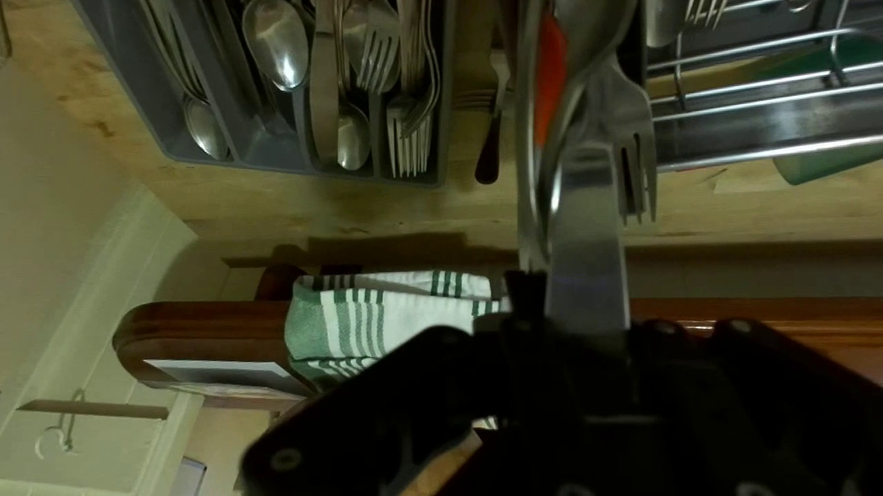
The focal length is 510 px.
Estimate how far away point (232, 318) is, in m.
0.520
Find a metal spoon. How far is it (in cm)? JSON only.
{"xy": [274, 29], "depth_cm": 34.3}
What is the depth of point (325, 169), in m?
0.460
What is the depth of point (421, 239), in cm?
61.0
